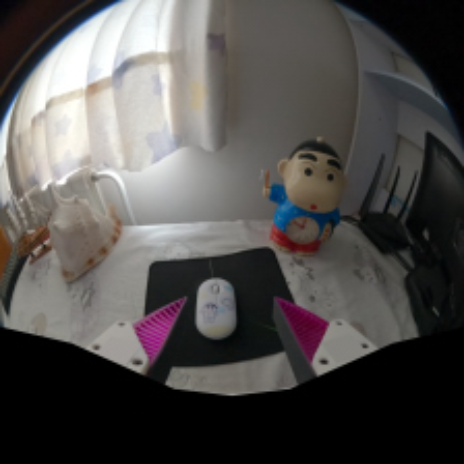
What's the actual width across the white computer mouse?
5.5 centimetres
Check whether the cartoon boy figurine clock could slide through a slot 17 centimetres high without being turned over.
no
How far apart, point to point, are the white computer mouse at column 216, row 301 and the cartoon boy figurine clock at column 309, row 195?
21.4 centimetres
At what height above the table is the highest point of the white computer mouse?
2.7 centimetres
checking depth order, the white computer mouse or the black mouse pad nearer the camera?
the white computer mouse
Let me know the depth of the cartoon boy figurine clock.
25.8 centimetres
